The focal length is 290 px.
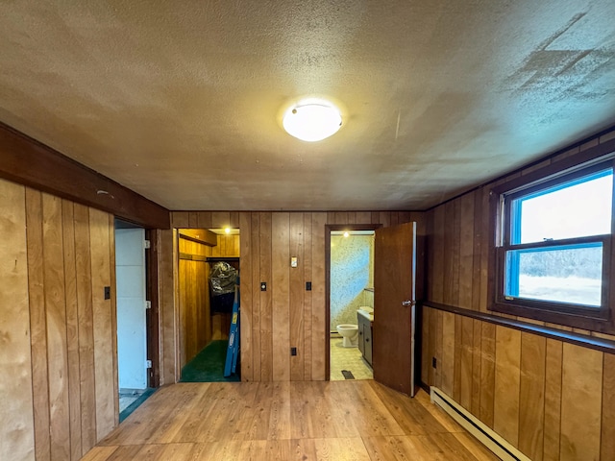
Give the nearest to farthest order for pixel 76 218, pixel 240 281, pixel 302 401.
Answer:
pixel 76 218 → pixel 302 401 → pixel 240 281

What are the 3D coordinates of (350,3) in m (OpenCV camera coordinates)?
(0.11, -0.56, 0.73)

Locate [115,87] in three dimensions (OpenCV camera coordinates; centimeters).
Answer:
(-69, -51, 105)

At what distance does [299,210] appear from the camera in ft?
11.8

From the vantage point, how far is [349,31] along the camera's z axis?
2.66 feet

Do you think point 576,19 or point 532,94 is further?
point 532,94

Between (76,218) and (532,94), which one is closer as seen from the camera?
(532,94)

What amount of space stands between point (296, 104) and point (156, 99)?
1.78 feet

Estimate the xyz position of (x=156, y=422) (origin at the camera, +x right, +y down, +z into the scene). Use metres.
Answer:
(-1.35, 1.71, 2.61)

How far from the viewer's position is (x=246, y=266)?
356cm

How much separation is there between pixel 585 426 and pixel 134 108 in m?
2.63

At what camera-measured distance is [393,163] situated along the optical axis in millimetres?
1942

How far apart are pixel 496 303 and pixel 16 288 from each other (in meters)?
3.15

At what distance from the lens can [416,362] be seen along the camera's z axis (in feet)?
11.3

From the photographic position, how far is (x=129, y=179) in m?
2.27

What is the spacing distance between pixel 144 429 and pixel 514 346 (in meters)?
2.98

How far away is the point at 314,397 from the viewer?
3.10 metres

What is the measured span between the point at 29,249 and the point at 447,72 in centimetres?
224

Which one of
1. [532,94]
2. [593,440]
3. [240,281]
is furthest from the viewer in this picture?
[240,281]

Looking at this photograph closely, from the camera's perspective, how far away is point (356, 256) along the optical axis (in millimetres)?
5656

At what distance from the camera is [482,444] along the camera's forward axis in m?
2.23

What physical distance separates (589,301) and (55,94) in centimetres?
271

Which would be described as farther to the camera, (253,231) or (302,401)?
(253,231)
